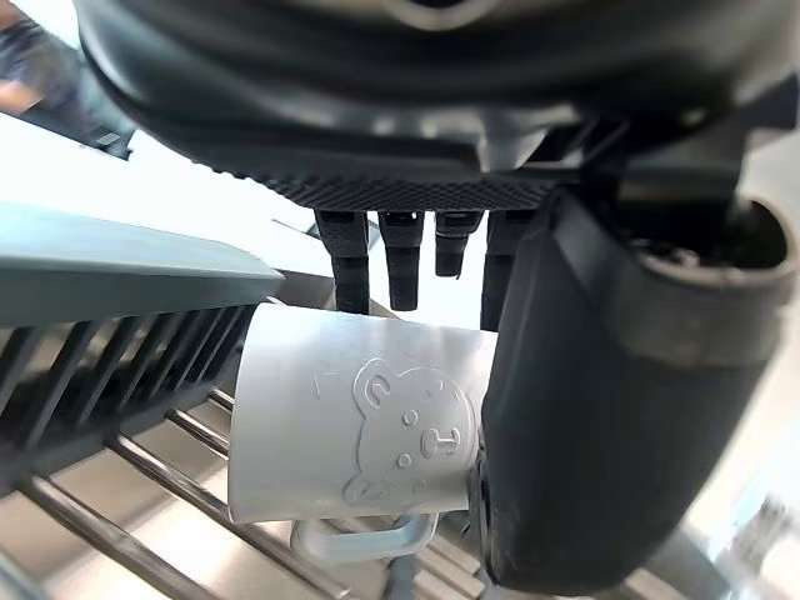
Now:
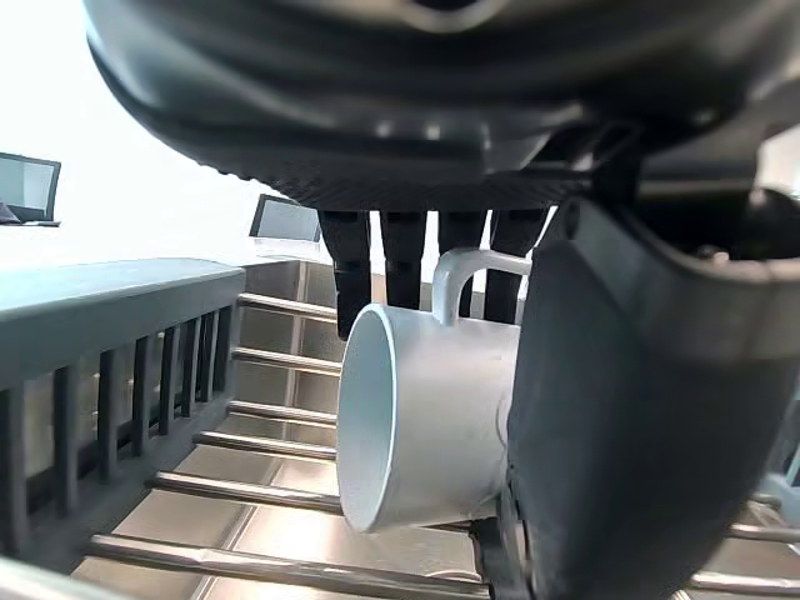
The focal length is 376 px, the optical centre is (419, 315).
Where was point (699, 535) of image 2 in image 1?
on the gripper
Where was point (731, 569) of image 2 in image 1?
out of view
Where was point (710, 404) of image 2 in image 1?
on the gripper
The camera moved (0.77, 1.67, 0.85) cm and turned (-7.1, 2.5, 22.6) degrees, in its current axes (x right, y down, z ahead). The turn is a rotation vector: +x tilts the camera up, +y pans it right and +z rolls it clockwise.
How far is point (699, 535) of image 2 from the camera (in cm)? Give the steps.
Same point in image 1: it moves with the camera, so can't triangulate
Depth ≈ 5.7 cm
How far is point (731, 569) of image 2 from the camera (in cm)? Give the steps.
Same point in image 1: out of view, so can't triangulate
Depth ≈ 17.4 cm
